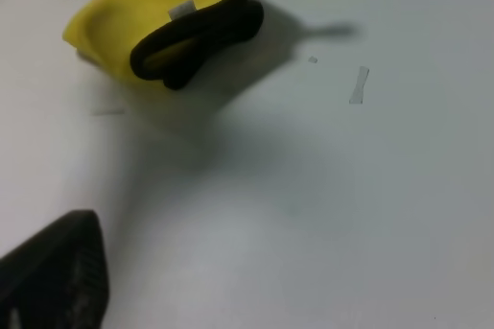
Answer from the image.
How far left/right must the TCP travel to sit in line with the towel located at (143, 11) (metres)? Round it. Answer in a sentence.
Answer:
Centering the tool tip on the towel located at (143, 11) calls for a sideways translation of 0.12 metres left.
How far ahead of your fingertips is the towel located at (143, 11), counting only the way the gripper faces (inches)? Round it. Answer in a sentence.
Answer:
The forward offset of the towel located at (143, 11) from the gripper's fingertips along the tool axis is 14 inches.
